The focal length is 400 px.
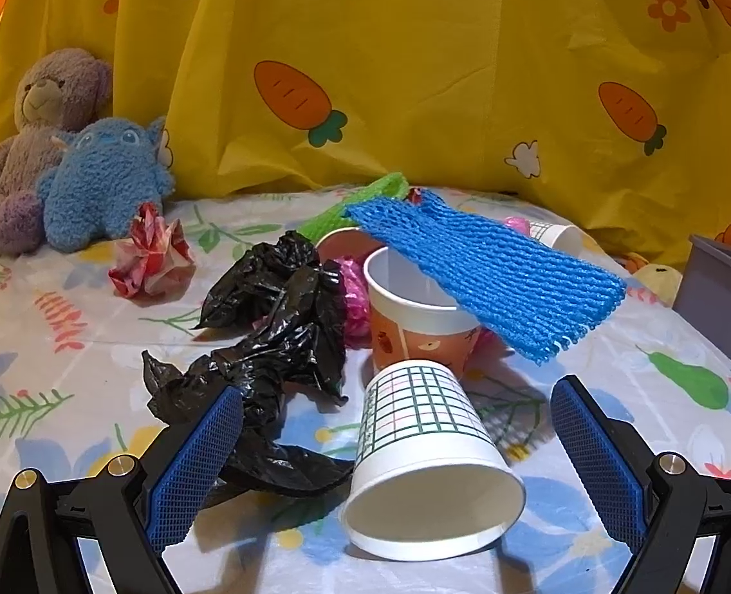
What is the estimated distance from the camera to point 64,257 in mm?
361

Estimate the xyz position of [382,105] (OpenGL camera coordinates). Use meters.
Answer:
(0.021, 0.268, -0.503)

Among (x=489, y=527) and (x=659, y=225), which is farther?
(x=659, y=225)

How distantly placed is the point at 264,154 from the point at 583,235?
1.512ft

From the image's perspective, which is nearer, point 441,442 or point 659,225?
point 441,442

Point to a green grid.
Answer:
[431, 463]

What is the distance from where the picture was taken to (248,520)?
15.2cm

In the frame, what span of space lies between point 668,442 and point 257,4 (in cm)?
64.4

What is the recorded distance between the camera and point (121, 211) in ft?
1.31

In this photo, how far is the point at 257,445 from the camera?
6.34 inches

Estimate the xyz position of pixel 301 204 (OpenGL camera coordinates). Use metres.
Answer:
(-0.087, 0.123, -0.510)

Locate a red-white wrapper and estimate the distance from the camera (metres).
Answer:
(151,257), 0.284 metres

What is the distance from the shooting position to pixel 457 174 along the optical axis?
1.763 feet

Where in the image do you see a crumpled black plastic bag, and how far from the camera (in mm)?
(273,344), 213 mm

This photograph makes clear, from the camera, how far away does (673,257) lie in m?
0.58

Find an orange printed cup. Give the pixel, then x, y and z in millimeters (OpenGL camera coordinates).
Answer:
(421, 322), at (26, -12, -180)

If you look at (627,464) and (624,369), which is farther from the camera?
(624,369)

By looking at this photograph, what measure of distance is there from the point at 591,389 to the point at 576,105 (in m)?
0.50

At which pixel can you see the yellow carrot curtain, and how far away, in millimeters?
[466, 61], 419 millimeters

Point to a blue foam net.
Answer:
(492, 270)

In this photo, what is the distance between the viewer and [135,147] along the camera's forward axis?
1.413ft

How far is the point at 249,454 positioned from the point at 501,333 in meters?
0.11

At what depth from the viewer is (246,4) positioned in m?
0.38
